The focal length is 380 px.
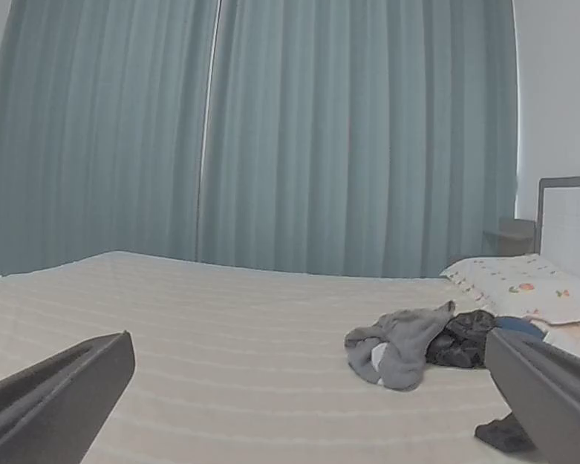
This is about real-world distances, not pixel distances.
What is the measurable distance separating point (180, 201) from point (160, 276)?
703 mm

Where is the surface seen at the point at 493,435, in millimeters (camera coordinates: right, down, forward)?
(297, 318, 517)

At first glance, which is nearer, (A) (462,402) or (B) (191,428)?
(B) (191,428)

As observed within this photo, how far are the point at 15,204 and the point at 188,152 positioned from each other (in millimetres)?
1258

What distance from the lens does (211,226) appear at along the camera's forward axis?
2.04 m

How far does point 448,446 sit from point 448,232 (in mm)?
1536

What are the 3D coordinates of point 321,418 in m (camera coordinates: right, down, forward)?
(0.048, 0.307, 0.616)

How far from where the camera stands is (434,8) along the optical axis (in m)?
1.77

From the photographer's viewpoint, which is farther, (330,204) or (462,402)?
(330,204)

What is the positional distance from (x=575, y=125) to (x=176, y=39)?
2.05 metres

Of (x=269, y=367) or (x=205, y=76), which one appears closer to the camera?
(x=269, y=367)

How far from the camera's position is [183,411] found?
602mm

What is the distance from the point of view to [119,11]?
1961mm

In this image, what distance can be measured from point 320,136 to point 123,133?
3.653 ft

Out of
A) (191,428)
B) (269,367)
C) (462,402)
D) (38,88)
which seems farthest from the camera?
(38,88)

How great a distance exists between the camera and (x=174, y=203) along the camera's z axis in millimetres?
2042

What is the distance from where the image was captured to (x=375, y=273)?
6.405ft

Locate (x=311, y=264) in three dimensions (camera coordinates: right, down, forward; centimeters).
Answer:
(10.9, 16.9, 199.4)

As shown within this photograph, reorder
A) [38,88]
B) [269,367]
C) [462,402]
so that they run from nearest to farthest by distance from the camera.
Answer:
[462,402], [269,367], [38,88]

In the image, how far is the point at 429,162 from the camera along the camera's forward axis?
1.88 metres

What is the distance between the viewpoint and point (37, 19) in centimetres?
203.1

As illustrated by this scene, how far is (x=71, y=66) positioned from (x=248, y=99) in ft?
3.86

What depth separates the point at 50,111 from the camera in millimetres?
2078
